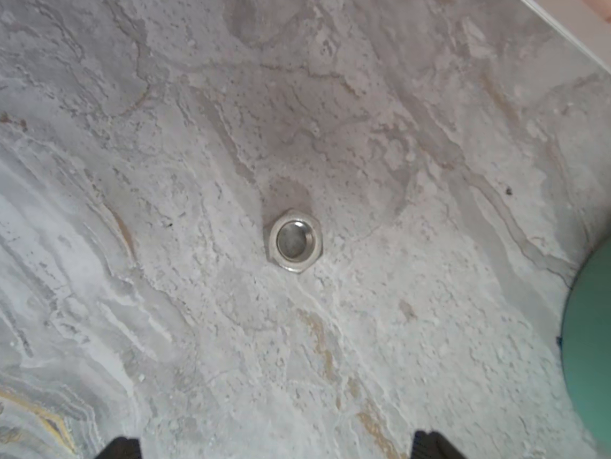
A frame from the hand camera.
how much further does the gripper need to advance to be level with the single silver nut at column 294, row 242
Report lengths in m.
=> 0.083
